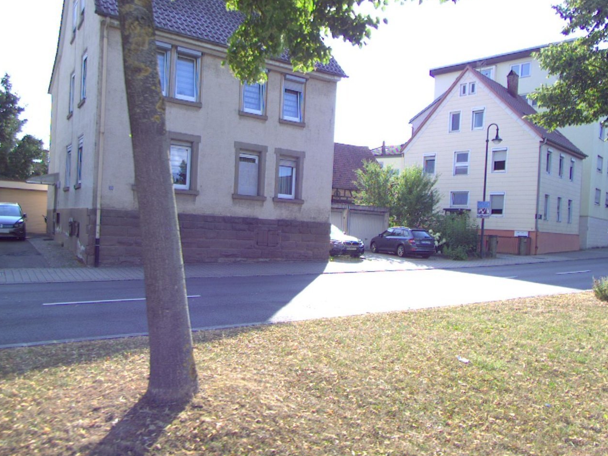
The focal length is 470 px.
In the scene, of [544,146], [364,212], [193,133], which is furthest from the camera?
[544,146]

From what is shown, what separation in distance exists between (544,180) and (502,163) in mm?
2953

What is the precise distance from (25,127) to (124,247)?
30.6 meters

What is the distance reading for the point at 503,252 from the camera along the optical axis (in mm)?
28019

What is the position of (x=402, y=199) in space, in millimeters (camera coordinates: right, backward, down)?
(5762, -28705, -1632)

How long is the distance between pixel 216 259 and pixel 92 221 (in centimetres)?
432

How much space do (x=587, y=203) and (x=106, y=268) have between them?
4037 cm

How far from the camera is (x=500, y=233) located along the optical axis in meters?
31.9

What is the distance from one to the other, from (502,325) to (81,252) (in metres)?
12.2

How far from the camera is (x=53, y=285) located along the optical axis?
10.1 m

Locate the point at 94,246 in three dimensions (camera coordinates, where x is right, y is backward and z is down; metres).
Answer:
(-6.29, -13.69, 0.52)

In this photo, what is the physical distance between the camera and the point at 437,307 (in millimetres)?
8094

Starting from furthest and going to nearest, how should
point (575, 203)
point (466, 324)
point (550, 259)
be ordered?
1. point (575, 203)
2. point (550, 259)
3. point (466, 324)

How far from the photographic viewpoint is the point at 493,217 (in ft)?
107

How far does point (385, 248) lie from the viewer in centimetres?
2694

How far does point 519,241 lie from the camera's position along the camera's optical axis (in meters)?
30.2

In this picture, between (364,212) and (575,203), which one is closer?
(364,212)

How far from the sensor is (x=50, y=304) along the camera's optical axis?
777 centimetres

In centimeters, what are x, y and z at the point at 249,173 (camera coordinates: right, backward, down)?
(-203, -1721, -190)

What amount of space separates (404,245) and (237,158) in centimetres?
1071

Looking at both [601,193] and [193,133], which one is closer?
[193,133]

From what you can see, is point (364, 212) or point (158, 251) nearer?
point (158, 251)

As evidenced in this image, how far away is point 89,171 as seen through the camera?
13.7 meters
